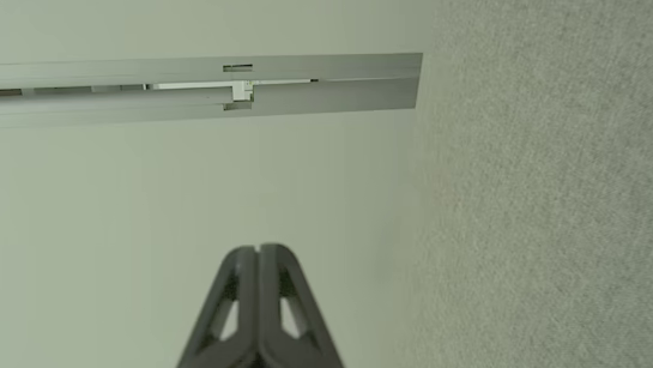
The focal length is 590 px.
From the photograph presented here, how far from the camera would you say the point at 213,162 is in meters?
0.79

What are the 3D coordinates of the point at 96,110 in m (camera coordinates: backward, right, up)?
(-0.712, -0.282, 0.091)

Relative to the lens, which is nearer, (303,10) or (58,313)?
(303,10)

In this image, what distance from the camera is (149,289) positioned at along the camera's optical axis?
87.4 centimetres

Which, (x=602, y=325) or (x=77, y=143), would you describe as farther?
(x=77, y=143)

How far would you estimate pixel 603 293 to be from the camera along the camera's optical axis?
8.58 inches

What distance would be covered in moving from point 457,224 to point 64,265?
0.68 m

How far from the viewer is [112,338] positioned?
913mm

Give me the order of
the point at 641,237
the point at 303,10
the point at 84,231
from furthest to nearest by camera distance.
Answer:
the point at 84,231
the point at 303,10
the point at 641,237

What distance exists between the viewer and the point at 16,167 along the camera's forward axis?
74.1 cm

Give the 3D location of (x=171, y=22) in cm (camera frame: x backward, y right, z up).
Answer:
(-67.4, -17.5, 18.6)

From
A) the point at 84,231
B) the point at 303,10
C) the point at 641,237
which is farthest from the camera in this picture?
the point at 84,231

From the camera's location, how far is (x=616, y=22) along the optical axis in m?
0.21

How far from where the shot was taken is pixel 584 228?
9.00 inches

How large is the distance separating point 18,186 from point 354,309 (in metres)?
0.54

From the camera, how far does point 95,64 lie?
0.68 m

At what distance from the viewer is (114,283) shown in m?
0.86

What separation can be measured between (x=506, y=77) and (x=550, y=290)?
9.8 centimetres

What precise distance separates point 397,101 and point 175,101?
280mm

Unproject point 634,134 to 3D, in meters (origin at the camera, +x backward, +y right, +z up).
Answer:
(-0.203, 0.097, 0.015)

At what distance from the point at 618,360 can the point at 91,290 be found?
797 mm

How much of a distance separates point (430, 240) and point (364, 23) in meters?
0.40
